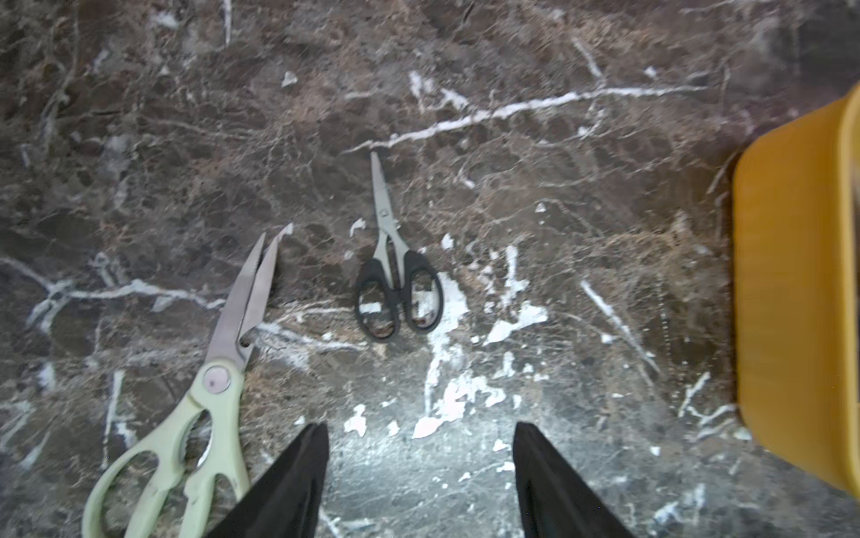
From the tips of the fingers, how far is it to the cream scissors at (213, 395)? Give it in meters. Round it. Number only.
0.15
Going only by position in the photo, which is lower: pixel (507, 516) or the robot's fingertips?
pixel (507, 516)
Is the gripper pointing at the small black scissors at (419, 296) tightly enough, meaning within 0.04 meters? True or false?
true
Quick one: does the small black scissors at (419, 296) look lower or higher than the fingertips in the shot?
higher
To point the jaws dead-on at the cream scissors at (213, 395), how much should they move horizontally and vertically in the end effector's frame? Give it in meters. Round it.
left: 0.12 / down: 0.05
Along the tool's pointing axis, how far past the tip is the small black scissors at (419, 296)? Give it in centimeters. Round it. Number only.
11
